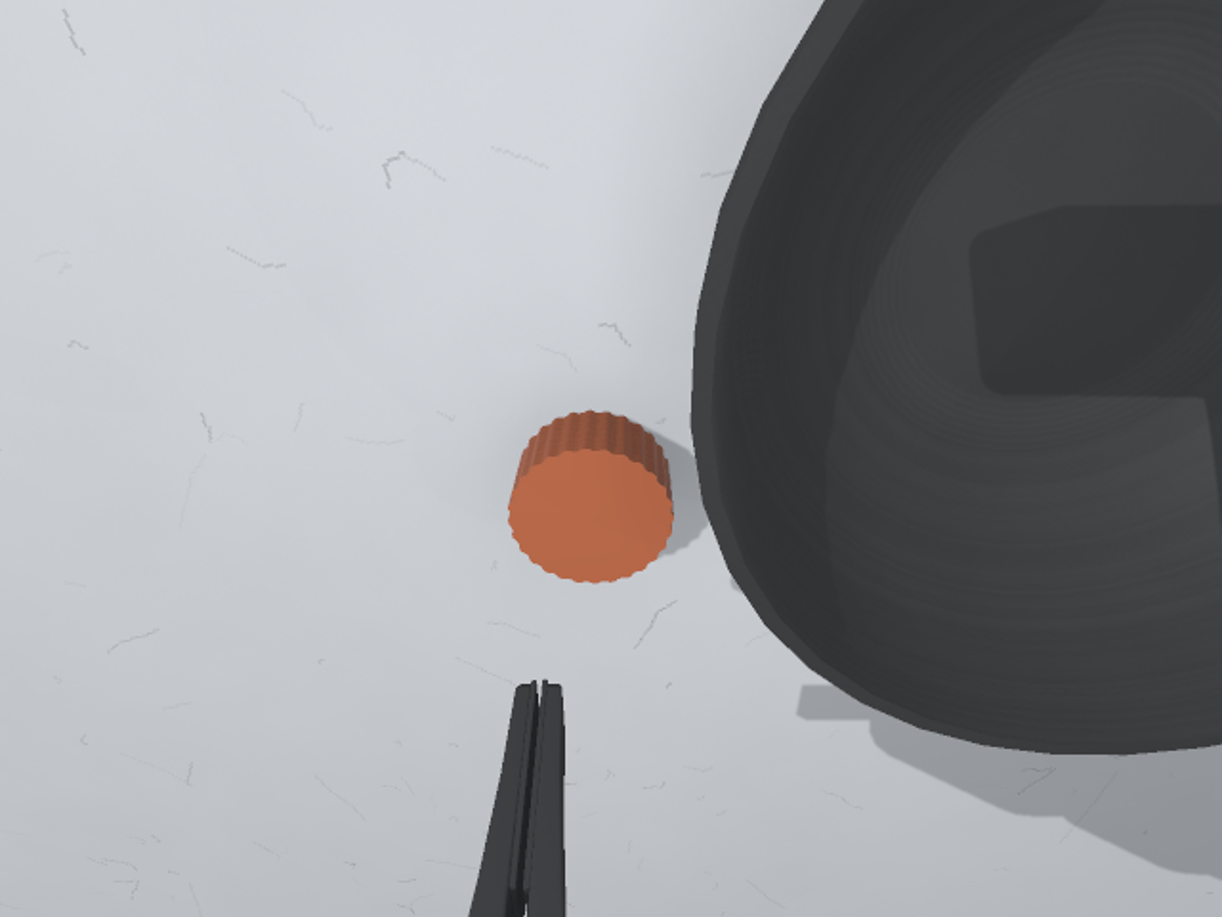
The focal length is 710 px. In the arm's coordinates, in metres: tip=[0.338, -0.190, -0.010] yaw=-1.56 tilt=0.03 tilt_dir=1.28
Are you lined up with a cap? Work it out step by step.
Cap: at (592, 497)
Where the gripper would land: (566, 522)
Offset right in the image: about 0.007 m
Offset up in the image: about 0.007 m
Image right, in the arm's axes = (cos(yaw), sin(yaw)) = (cos(-1.56), sin(-1.56)) = (0.011, -1.000)
Image up, in the arm's axes = (-sin(yaw), cos(yaw)) = (1.000, 0.011)
Move = offset right * image right + offset up * image up = 0.007 * (0.011, -1.000) + 0.007 * (1.000, 0.011) = (0.007, -0.007) m
Target = tip + move = (0.338, -0.190) + (0.007, -0.007) = (0.345, -0.197) m
Length of the move = sqrt(0.007^2 + (-0.007)^2) = 0.010 m
Lined up (within 0.02 m)? 0.010 < 0.02, so yes
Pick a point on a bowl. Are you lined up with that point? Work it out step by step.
Bowl: at (980, 367)
Where the gripper would land: (566, 522)
Offset right in the image: about 0.095 m
Offset up in the image: about 0.033 m
Image right, in the arm's axes = (cos(yaw), sin(yaw)) = (cos(-1.56), sin(-1.56)) = (0.011, -1.000)
Image up, in the arm's axes = (-sin(yaw), cos(yaw)) = (1.000, 0.011)
Move = offset right * image right + offset up * image up = 0.095 * (0.011, -1.000) + 0.033 * (1.000, 0.011) = (0.034, -0.095) m
Target = tip + move = (0.338, -0.190) + (0.034, -0.095) = (0.372, -0.285) m
Length of the move = sqrt(0.034^2 + (-0.095)^2) = 0.101 m
Lined up (within 0.02 m)? 0.101 >= 0.02, so no
